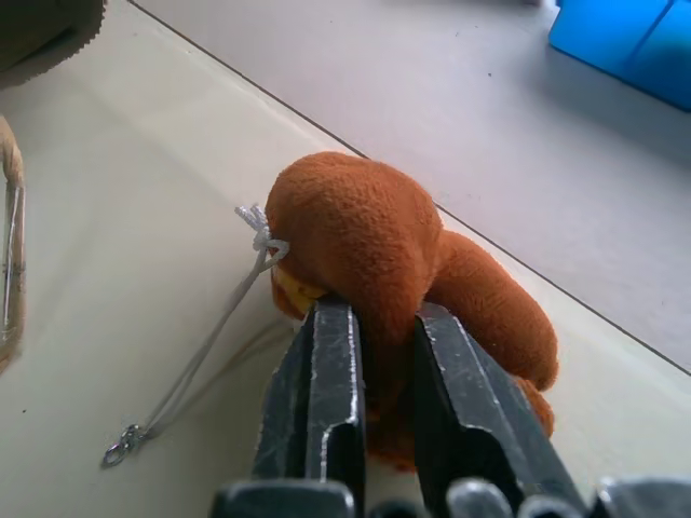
A straight line from pixel column 498, row 215 to the orange-brown plush toy at column 366, row 232 would be 101 millimetres long.
The z-distance from the camera to the orange-brown plush toy at column 366, row 232 is 83 millimetres.
The segment joining pixel column 195, row 427 and pixel column 71, row 317 has a length of 49 millimetres.
